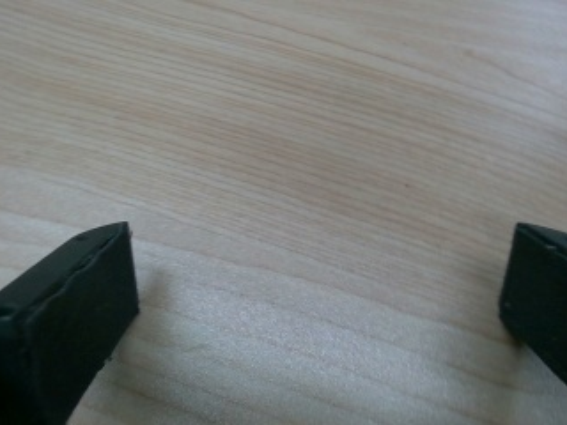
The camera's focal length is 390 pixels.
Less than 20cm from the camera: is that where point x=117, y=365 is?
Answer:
Yes
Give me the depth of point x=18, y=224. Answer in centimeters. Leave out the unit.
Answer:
10.6
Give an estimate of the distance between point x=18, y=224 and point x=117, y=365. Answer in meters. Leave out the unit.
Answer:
0.050
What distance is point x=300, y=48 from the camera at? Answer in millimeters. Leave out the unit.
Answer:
137
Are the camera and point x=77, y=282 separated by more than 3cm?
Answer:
Yes
